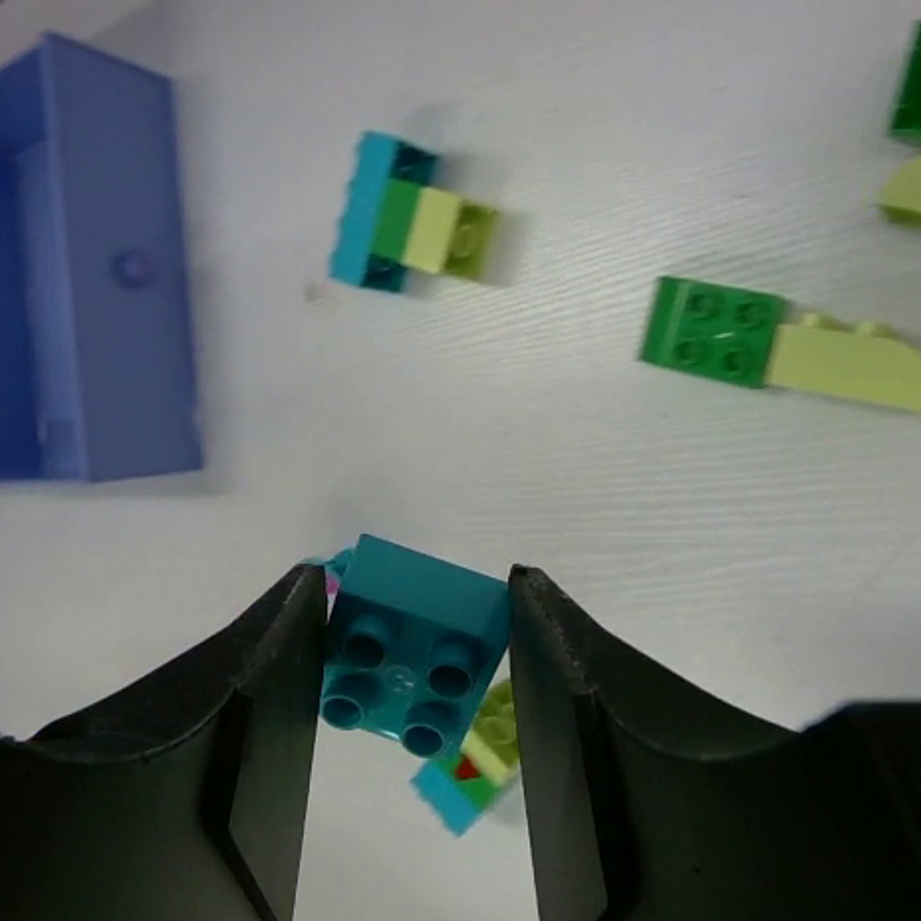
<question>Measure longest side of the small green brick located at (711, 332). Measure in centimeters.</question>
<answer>~4.4cm</answer>
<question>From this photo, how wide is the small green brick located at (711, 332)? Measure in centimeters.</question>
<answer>~3.1cm</answer>
